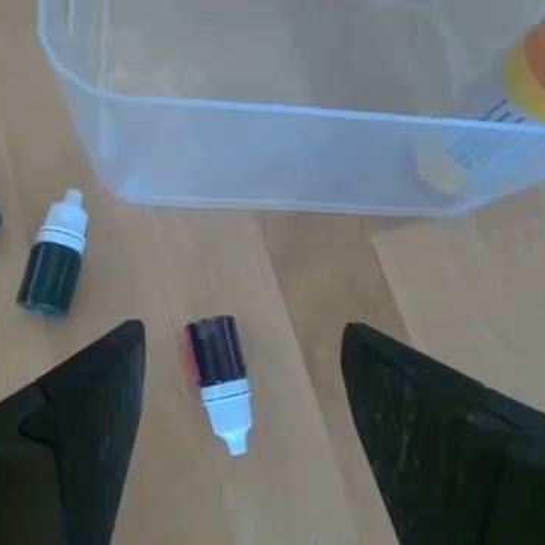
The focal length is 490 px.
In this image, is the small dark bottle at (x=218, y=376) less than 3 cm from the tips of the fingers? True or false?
False.
